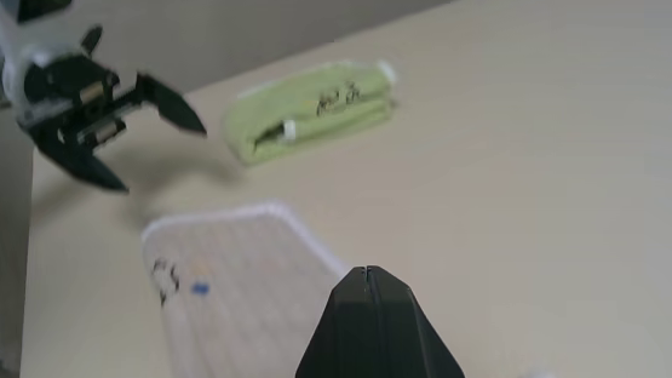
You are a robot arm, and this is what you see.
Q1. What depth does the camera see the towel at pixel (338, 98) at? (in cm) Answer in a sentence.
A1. The camera is separated from the towel at pixel (338, 98) by 44 cm.

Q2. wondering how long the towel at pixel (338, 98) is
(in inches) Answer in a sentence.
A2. The longest visible dimension of the towel at pixel (338, 98) is 6 in.

